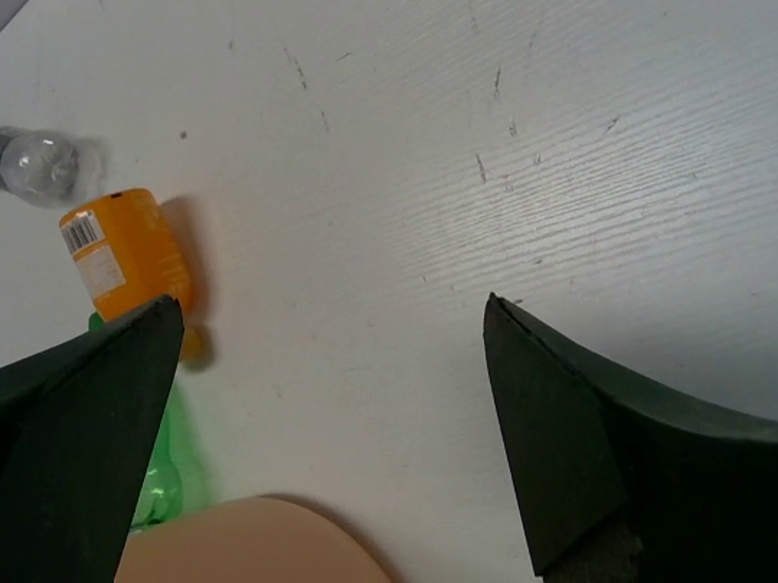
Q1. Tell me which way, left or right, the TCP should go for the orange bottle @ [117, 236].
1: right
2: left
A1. 2

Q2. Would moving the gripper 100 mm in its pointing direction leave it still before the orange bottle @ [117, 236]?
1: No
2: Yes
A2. 2

